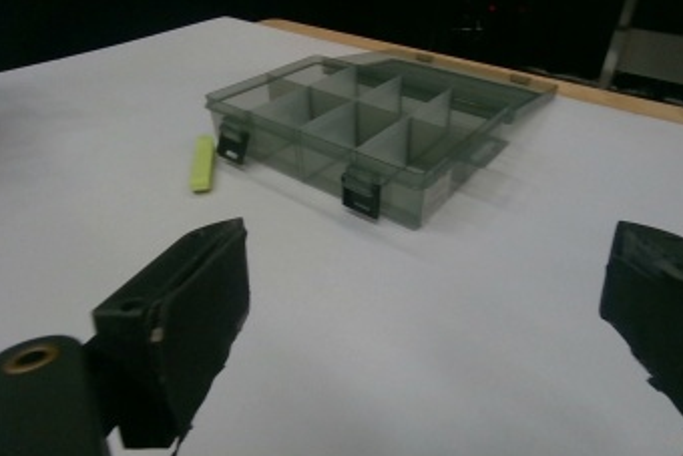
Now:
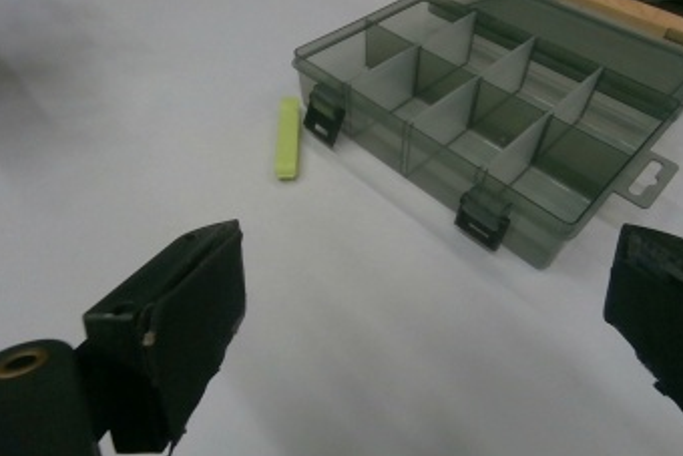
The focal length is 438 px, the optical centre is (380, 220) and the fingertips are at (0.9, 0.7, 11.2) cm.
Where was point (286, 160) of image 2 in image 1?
[199, 176]
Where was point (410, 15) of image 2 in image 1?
[308, 74]
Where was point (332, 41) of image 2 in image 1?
[240, 90]
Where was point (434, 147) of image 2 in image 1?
[319, 144]
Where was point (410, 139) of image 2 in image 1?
[301, 143]
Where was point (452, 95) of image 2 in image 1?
[335, 112]
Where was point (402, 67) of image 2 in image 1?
[298, 102]
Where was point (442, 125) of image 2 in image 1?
[331, 138]
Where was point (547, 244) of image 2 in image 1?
[415, 207]
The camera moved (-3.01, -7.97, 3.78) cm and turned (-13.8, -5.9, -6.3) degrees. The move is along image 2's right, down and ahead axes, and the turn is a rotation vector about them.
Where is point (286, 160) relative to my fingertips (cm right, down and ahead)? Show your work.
Same point in image 1: (199, 176)
Lens distortion: small
With the camera's turn undone = (199, 176) rotated by (13.8, 5.9, 6.3) degrees = (253, 50)
Shift in y = 50 - 160 = -110 px
Pixels from centre = 50 - 220 = -170 px
Depth = (focal length · move down - pixels from centre · move ahead) / shift = (438 · (-7.97) - (-170) · 3.78) / (-110) = (-3490.86 - (-642.6)) / (-110) = -2848.26 / (-110) = 25.9 cm
Right of the camera = (x - centre x) · depth / focal length = (286 - 380) · 25.9 / 438 = -5.6 cm
Down from the camera = (y - centre y) · depth / focal length = (160 - 220) · 25.9 / 438 = -3.5 cm
From the fingertips = (right, down, depth) - fingertips = (-5.6, -3.5, 25.9) - (0.9, 0.7, 11.2) = (-6.5, -4.2, 14.7) cm
Would the fingertips close on that exact spot? no
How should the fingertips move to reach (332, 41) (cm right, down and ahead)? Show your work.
Same point in image 1: (240, 90)
Lens distortion: small
With the camera's turn undone = (240, 90) rotated by (13.8, 5.9, 6.3) degrees = (298, -45)
Shift in y = -45 - 41 = -86 px
Pixels from centre = -45 - 220 = -265 px
Depth = (focal length · move down - pixels from centre · move ahead) / shift = (438 · (-7.97) - (-265) · 3.78) / (-86) = (-3490.86 - (-1001.7)) / (-86) = -2489.16 / (-86) = 28.9 cm
Right of the camera = (x - centre x) · depth / focal length = (332 - 380) · 28.9 / 438 = -3.2 cm
Down from the camera = (y - centre y) · depth / focal length = (41 - 220) · 28.9 / 438 = -11.8 cm
From the fingertips = (right, down, depth) - fingertips = (-3.2, -11.8, 28.9) - (0.9, 0.7, 11.2) = (-4.1, -12.5, 17.7) cm
Would the fingertips close on that exact spot? no
